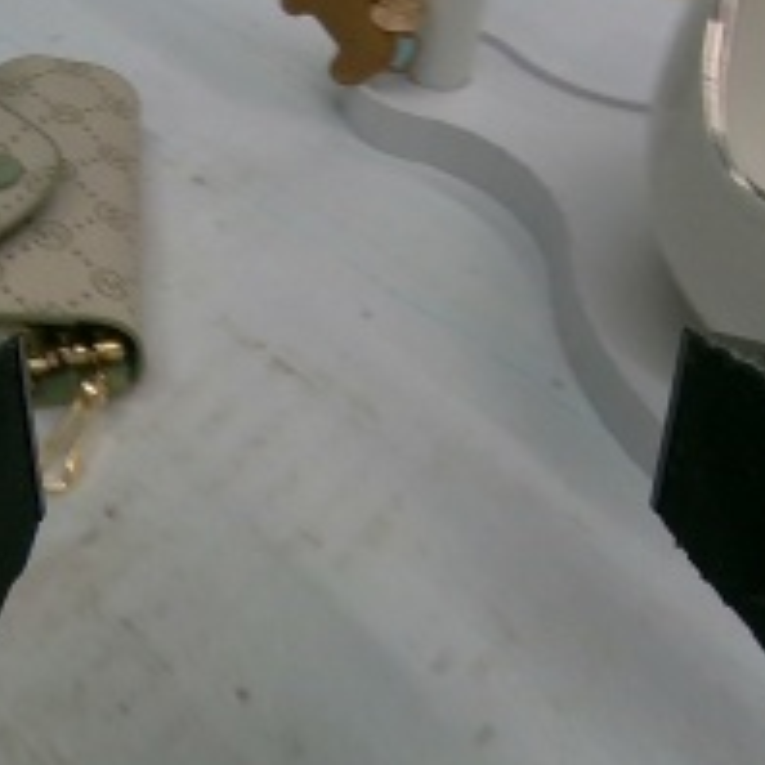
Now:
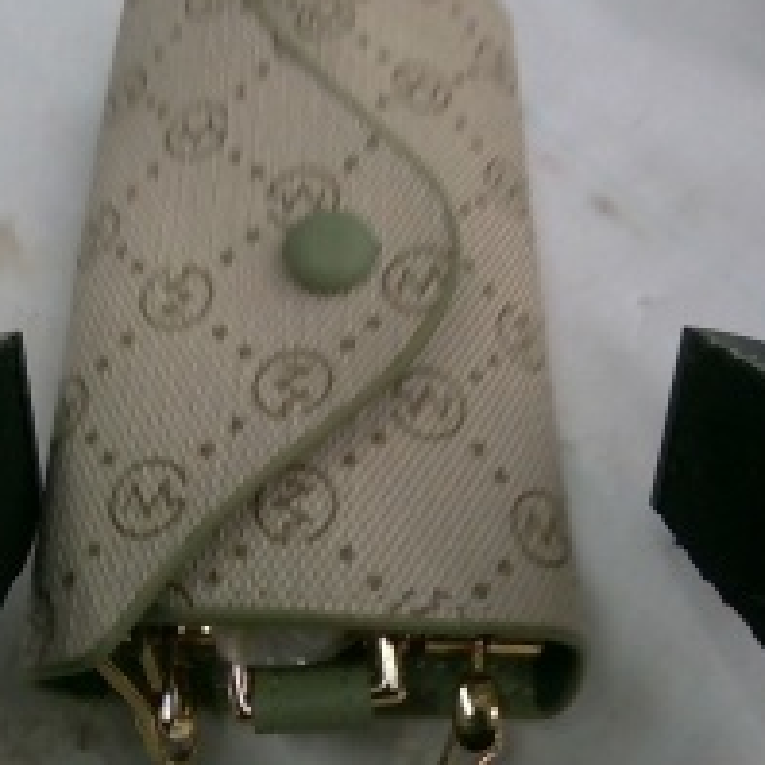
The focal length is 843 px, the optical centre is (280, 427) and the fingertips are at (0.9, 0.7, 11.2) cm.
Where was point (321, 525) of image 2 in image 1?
out of view
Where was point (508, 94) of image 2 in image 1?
[122, 119]
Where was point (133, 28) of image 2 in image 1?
out of view
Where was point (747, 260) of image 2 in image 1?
[274, 198]
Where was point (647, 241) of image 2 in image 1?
[219, 194]
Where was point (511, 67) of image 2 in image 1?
[131, 110]
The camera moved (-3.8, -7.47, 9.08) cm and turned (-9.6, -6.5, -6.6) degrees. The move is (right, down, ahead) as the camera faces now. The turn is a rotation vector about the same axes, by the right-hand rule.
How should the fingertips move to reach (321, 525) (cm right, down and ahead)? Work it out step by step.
Match in image 1: out of view, so can't triangulate
Depth by eye ≈ 8.1 cm
Right of the camera = (x − centre x) × depth / focal length = (321 − 280) × 8.1 / 843 = 0.4 cm
Down from the camera = (y − centre y) × depth / focal length = (525 − 427) × 8.1 / 843 = 0.9 cm
Offset = (right, down, depth) − fingertips = (0.4, 0.9, 8.1) − (0.9, 0.7, 11.2) = (-0.5, 0.2, -3.1) cm
Would the fingertips close on that exact spot? maybe
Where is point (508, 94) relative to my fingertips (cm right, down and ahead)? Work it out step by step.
Match in image 1: (122, 119)
Lens distortion: small
Without the rotation = (122, 119) rotated by (9.6, 6.5, 6.6) degrees = (258, -60)
Shift in x = 258 − 508 = -250 px
Pixels from centre = 258 − 280 = -22 px
Depth = (focal length × move right − pixels from centre × move ahead) / shift = (843 × (-3.8) − (-22) × 9.08) / (-250) = (-3203.4 − (-199.76)) / (-250) = -3003.64 / (-250) = 12.0 cm
Right of the camera = (x − centre x) × depth / focal length = (508 − 280) × 12.0 / 843 = 3.2 cm
Down from the camera = (y − centre y) × depth / focal length = (94 − 427) × 12.0 / 843 = -4.7 cm
Offset = (right, down, depth) − fingertips = (3.2, -4.7, 12.0) − (0.9, 0.7, 11.2) = (2.3, -5.4, 0.8) cm
Would the fingertips close on that exact spot? no
